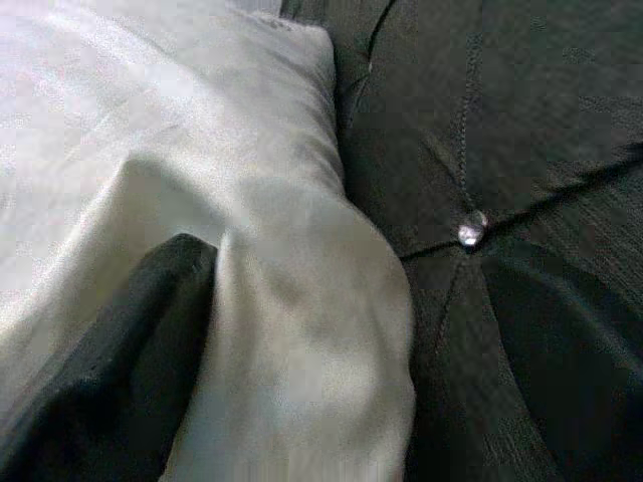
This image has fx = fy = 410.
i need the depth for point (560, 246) Estimated at 14.6 centimetres.
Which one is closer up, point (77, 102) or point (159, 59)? Point (77, 102) is closer to the camera.
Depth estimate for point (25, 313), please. It's about 7.7 centimetres away.
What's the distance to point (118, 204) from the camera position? About 9.5 centimetres from the camera.
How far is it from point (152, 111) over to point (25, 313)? Looks like 9.1 centimetres.
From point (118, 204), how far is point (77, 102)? Straight line: 6.7 centimetres.
